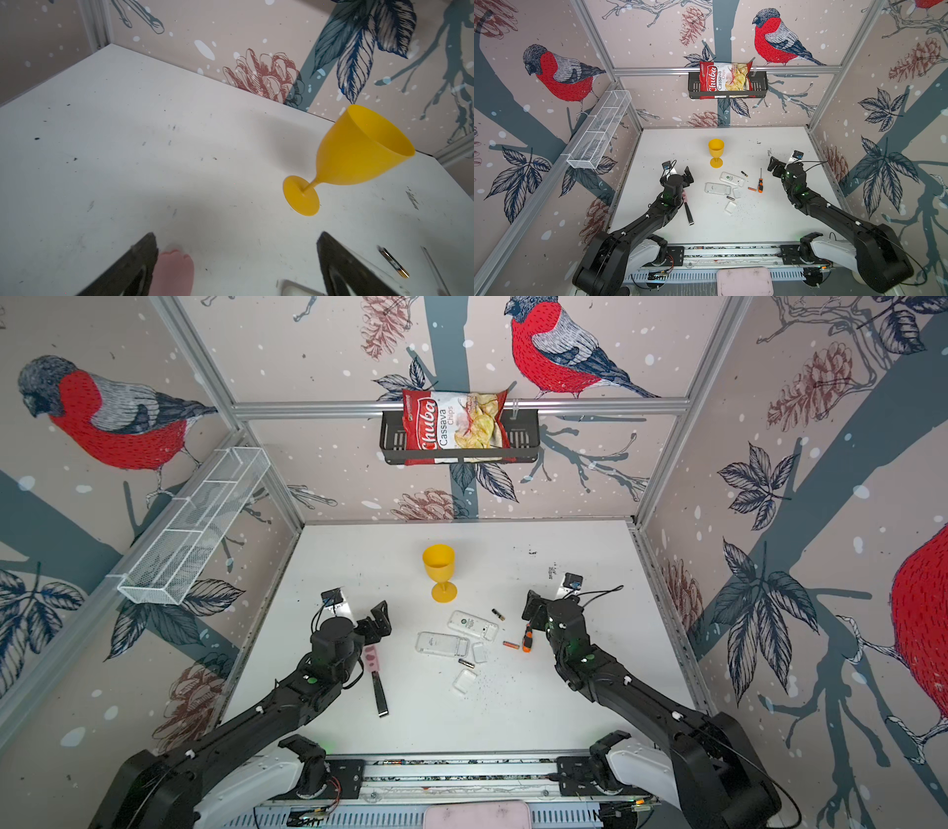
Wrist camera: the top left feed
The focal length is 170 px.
1. How far is the yellow goblet at (x=359, y=155) displaced sideways from the gripper fingers?
[A] left: 14 cm
[B] right: 14 cm
B
2. Tell me the along-axis distance from the gripper's tips to the yellow goblet at (x=359, y=155).
[A] 6 cm
[B] 10 cm
B
